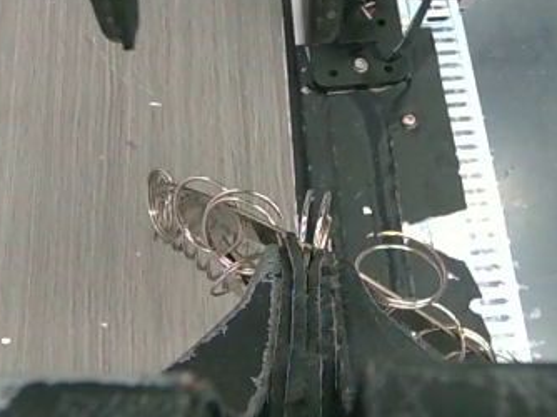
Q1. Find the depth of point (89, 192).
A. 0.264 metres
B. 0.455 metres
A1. B. 0.455 metres

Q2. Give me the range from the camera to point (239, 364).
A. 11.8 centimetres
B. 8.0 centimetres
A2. B. 8.0 centimetres

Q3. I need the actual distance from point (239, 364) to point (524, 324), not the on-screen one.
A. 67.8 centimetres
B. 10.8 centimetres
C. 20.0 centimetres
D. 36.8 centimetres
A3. D. 36.8 centimetres

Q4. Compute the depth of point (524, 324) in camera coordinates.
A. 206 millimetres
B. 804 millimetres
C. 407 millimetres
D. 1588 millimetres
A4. C. 407 millimetres

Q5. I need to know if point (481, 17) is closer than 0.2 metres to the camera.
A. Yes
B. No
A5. B. No

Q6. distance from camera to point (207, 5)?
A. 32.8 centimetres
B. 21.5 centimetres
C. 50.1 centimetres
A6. C. 50.1 centimetres

